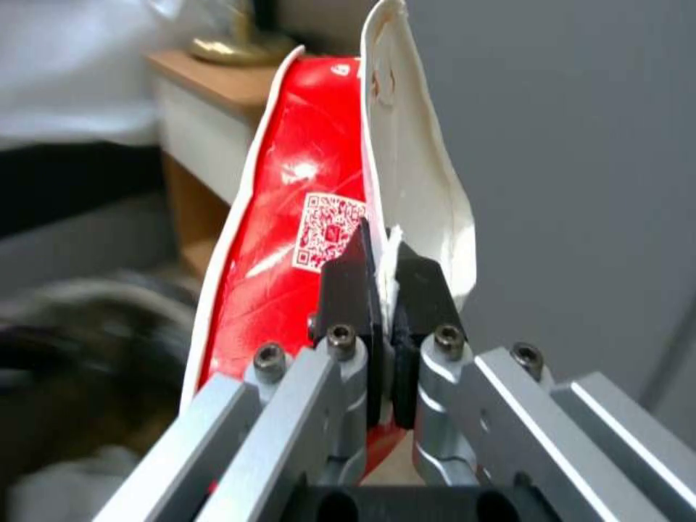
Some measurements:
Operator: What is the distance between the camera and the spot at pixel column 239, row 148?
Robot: 22 in
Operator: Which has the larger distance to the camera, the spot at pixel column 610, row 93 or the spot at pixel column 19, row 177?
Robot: the spot at pixel column 19, row 177
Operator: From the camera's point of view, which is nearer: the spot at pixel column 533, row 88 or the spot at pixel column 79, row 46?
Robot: the spot at pixel column 533, row 88
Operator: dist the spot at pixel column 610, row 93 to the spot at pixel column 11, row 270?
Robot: 42 in
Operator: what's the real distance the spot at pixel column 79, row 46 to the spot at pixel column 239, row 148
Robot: 14 in
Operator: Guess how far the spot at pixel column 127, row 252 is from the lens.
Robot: 33 in
